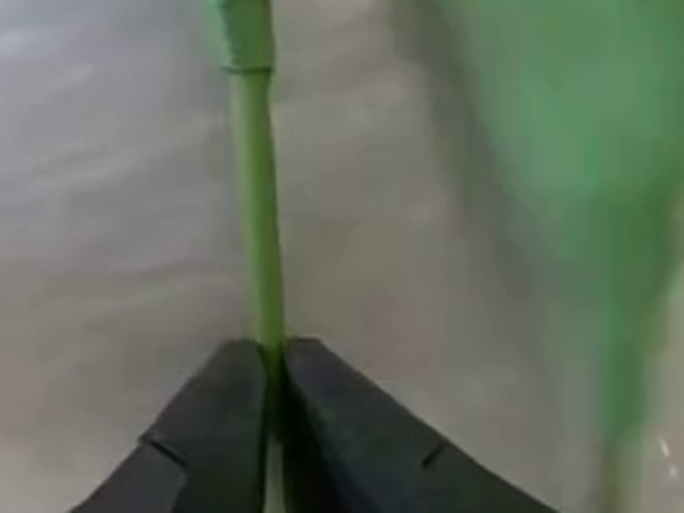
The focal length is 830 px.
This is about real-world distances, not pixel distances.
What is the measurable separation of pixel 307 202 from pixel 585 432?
0.163 ft

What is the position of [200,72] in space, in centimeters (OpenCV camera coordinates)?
(-1.6, -2.1, 9.2)

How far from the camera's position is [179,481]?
2.57 inches

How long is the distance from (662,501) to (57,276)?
8.8 cm

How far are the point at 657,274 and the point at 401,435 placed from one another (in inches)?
1.99

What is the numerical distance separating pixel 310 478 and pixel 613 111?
58 millimetres

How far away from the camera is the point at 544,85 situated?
0.10m

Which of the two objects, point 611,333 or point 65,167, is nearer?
point 65,167

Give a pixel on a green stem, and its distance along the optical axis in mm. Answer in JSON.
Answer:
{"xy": [253, 205], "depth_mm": 97}

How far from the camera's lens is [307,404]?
0.08 meters

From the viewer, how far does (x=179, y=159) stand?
94 millimetres

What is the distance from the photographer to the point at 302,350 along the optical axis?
0.327 ft

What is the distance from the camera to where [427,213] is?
0.337 feet

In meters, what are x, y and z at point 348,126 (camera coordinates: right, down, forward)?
(0.000, -0.015, 0.098)

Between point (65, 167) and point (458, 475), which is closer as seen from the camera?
point (458, 475)

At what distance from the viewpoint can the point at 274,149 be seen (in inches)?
3.78

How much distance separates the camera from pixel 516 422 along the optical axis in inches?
4.45

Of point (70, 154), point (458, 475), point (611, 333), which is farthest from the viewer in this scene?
point (611, 333)
